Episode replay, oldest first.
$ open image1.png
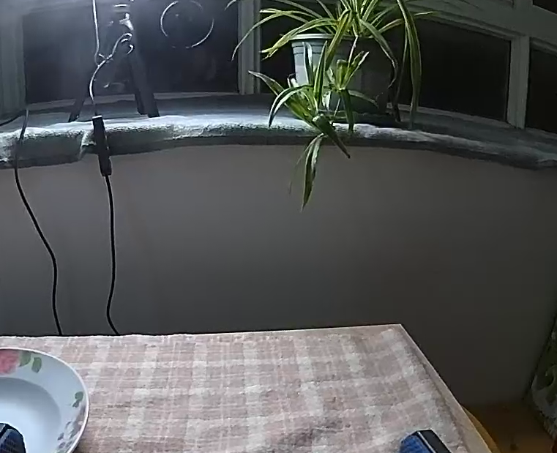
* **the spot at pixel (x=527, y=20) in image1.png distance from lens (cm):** 126.7
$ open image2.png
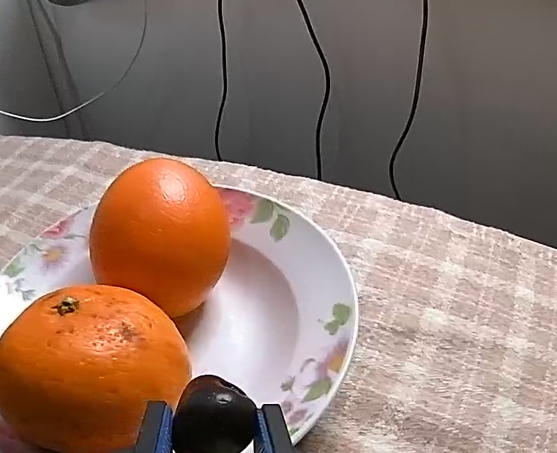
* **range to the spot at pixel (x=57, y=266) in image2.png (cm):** 22.2
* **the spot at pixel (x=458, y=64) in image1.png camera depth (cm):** 132.7
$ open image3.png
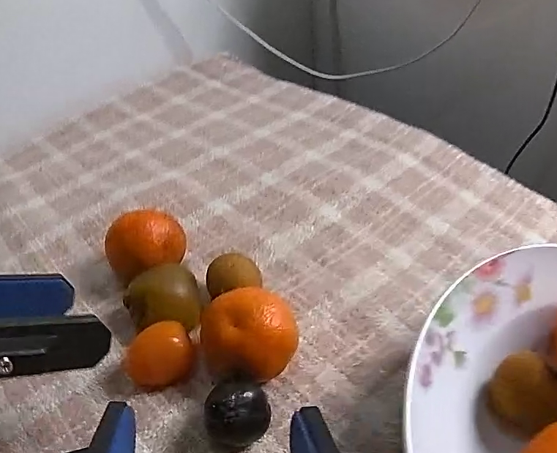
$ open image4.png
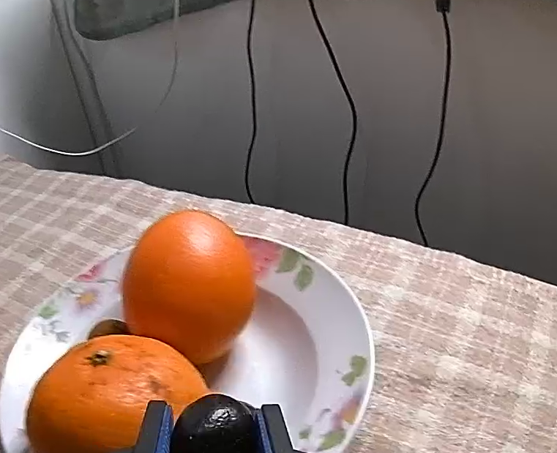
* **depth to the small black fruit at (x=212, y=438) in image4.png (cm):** 10.3
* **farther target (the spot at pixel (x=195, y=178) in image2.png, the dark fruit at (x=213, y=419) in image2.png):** spot at pixel (x=195, y=178) in image2.png
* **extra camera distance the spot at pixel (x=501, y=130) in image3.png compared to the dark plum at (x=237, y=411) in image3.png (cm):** 26.9
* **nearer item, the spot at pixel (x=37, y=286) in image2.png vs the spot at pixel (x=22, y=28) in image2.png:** spot at pixel (x=37, y=286) in image2.png
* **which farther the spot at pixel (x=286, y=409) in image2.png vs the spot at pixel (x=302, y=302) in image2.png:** spot at pixel (x=302, y=302) in image2.png
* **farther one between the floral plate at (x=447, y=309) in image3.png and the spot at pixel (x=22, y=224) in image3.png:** spot at pixel (x=22, y=224) in image3.png
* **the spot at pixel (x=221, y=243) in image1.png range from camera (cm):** 55.8
